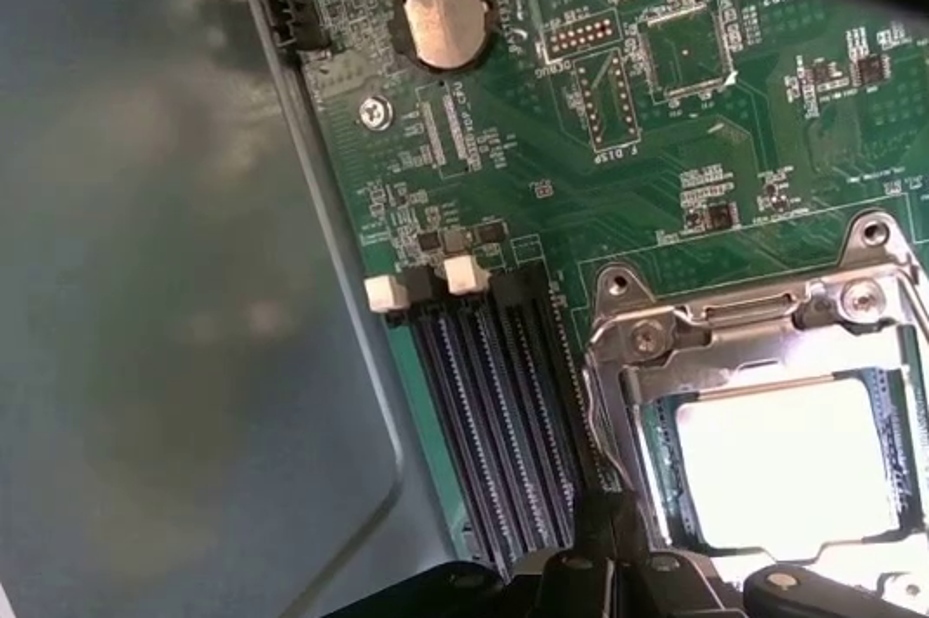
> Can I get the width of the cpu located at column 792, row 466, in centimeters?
A gripper closing on the cpu located at column 792, row 466 needs an opening of about 4 cm.
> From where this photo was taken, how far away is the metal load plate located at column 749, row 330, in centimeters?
The camera is separated from the metal load plate located at column 749, row 330 by 15 cm.
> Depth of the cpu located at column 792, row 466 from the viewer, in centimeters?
In this image, the depth of the cpu located at column 792, row 466 is roughly 15 cm.
